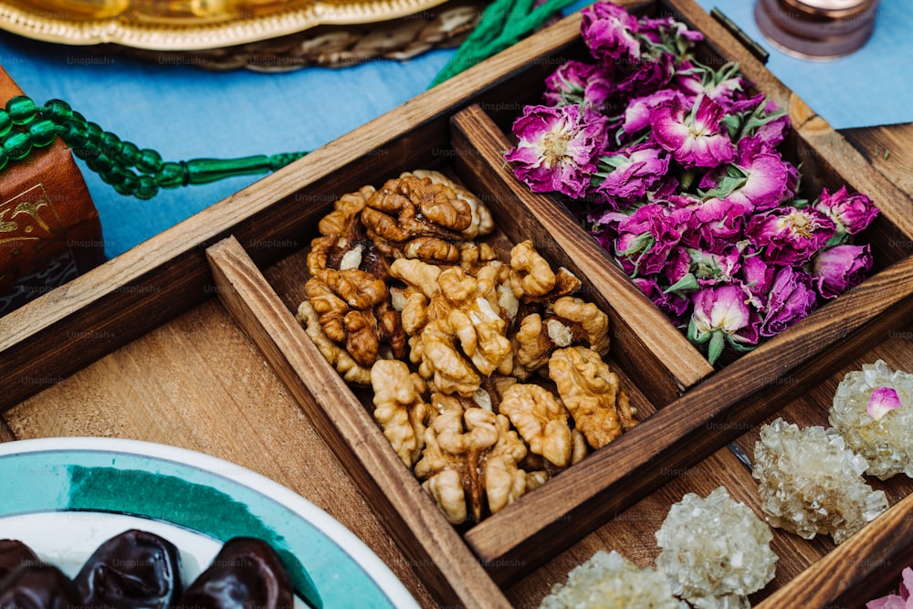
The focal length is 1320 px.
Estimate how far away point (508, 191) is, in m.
0.432
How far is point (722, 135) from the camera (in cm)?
42.7
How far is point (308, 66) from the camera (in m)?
0.521
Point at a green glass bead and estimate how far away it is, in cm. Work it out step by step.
Position in the image: (225, 168)
Edges: (187, 173), (268, 162)
Size in pixels = √((268 − 187)² + (173 − 162)²) = 82 px
Physical size ≈ 2.8 cm
Depth = focal length × physical size ÷ size in pixels = 1320 × 2.8 ÷ 82 = 45.1 cm
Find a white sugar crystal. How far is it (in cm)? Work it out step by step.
Position in the image: (813, 482)
Edges: (759, 439), (865, 522)
Size in pixels = √((865 − 759)² + (522 − 439)²) = 135 px
Physical size ≈ 4.0 cm
Depth = focal length × physical size ÷ size in pixels = 1320 × 4.0 ÷ 135 = 39.1 cm
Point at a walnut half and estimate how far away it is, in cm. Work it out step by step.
Position in the image: (591, 394)
Edges: (562, 349), (617, 436)
Size in pixels = √((617 − 562)² + (436 − 349)²) = 103 px
Physical size ≈ 3.2 cm
Depth = focal length × physical size ÷ size in pixels = 1320 × 3.2 ÷ 103 = 41.0 cm
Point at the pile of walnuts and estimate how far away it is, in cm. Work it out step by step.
Position in the image: (459, 343)
Edges: (339, 201), (566, 467)
Size in pixels = √((566 − 339)² + (467 − 201)²) = 350 px
Physical size ≈ 10.8 cm
Depth = focal length × physical size ÷ size in pixels = 1320 × 10.8 ÷ 350 = 40.7 cm
